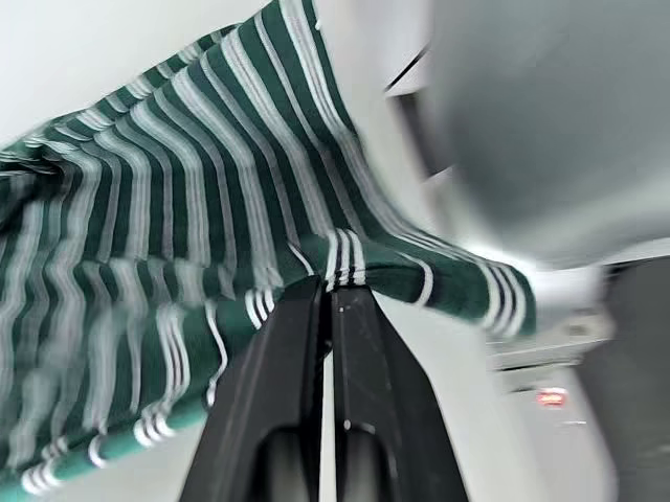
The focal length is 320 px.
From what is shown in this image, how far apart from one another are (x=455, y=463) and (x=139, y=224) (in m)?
0.209

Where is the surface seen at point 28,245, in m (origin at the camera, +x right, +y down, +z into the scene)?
(-0.203, -0.015, 0.207)

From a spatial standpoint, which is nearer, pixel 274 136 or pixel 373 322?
pixel 373 322

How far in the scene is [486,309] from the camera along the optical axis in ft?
0.304

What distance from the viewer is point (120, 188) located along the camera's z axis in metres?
0.207

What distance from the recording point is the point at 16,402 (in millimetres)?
162

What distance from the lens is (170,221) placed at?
0.630ft

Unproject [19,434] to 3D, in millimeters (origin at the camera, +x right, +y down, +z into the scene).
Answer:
(-154, 81, 150)

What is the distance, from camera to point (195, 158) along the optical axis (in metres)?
0.202

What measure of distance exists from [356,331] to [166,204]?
7.04 inches

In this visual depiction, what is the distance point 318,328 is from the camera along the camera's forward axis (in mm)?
67

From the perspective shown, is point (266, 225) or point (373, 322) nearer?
point (373, 322)

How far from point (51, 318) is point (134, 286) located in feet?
0.178

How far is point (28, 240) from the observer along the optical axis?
0.210 m

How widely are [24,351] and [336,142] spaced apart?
21.7cm

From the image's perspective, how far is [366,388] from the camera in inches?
2.21

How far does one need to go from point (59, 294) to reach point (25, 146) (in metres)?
0.126

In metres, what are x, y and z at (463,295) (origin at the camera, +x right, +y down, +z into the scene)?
(0.036, 0.008, 0.090)

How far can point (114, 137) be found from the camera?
22.0 centimetres

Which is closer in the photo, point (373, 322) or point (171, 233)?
point (373, 322)
